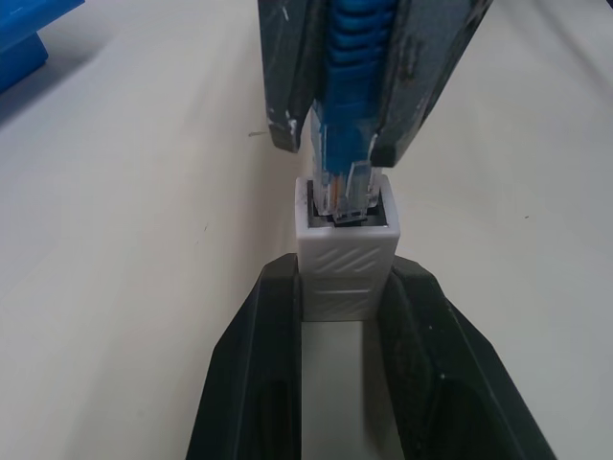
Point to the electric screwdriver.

electric screwdriver not found

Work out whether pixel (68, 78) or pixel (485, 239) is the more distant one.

pixel (68, 78)

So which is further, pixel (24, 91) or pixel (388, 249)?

pixel (24, 91)

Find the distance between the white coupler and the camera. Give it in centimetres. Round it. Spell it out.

eight centimetres

